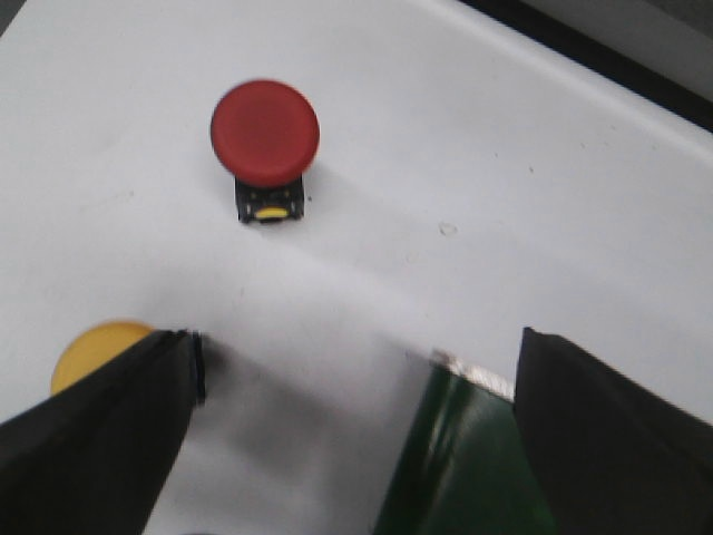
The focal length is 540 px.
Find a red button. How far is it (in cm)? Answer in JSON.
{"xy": [265, 133], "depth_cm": 19.5}
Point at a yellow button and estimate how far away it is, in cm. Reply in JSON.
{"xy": [95, 349], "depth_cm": 17.2}
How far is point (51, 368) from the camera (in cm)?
23.8
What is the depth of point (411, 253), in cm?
26.9
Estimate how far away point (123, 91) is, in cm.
26.5
